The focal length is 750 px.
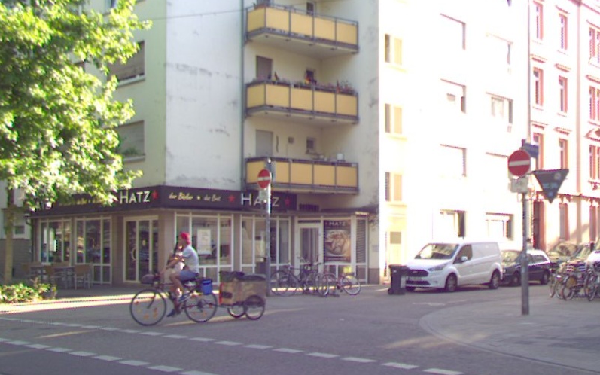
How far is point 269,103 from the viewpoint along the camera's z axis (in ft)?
90.6

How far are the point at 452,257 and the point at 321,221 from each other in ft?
20.9

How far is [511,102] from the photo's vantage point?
36297 millimetres

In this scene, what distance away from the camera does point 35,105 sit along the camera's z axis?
23.2 meters

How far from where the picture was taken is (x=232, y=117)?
27.9m

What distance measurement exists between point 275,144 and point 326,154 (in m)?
2.51

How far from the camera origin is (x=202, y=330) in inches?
529

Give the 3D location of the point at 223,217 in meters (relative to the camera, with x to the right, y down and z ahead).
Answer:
(-2.70, 1.09, 27.24)

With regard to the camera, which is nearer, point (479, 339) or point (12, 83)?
point (479, 339)

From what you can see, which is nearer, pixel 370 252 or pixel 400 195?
pixel 370 252

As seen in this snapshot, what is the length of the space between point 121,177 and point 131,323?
9.37 m

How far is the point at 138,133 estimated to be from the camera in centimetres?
2717

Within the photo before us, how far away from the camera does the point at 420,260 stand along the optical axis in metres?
24.5

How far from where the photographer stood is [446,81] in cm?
3247

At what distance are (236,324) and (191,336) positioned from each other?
6.41 ft

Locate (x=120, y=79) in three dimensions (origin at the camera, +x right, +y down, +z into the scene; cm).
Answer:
(-648, -381, 2823)

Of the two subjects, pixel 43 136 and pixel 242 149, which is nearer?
pixel 43 136

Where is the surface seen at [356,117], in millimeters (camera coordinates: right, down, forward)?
(2244, -2647, 29477)

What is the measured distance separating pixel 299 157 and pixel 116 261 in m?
7.99

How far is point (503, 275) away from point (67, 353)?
1994 cm

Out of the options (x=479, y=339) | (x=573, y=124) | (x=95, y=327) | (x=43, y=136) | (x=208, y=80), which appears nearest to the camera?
(x=479, y=339)

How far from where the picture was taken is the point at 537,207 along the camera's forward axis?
38.1 meters

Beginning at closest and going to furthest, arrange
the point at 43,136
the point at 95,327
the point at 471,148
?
1. the point at 95,327
2. the point at 43,136
3. the point at 471,148
